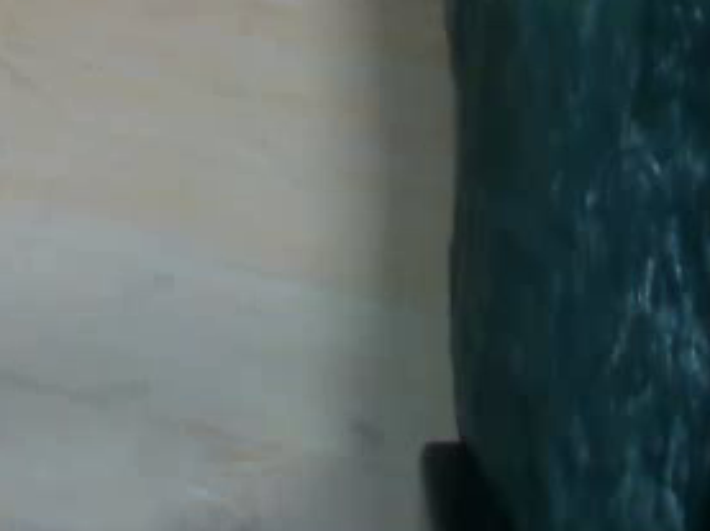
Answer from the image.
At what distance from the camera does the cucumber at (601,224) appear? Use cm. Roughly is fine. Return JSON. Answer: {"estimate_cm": 18}
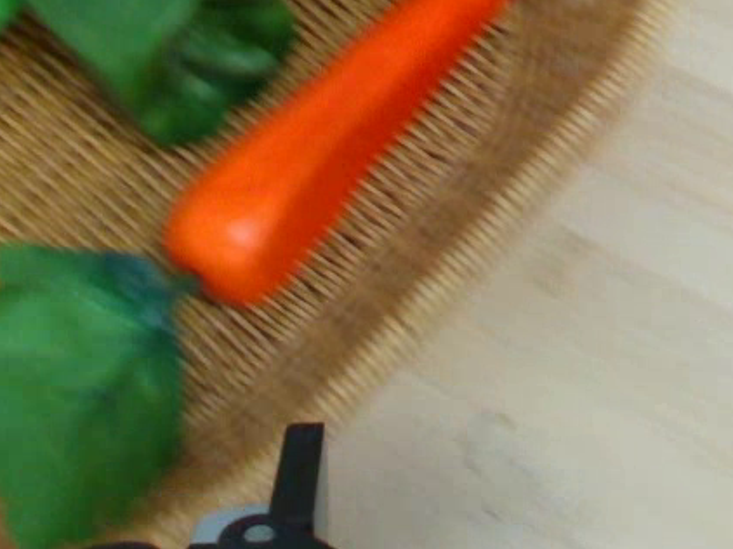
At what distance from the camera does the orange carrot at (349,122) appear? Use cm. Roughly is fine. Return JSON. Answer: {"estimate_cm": 34}
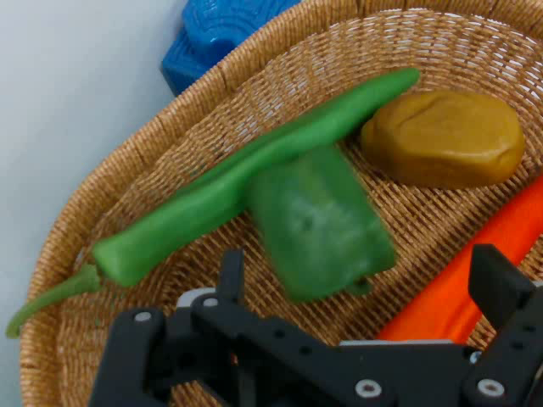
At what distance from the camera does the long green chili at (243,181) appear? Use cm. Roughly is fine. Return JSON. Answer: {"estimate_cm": 31}
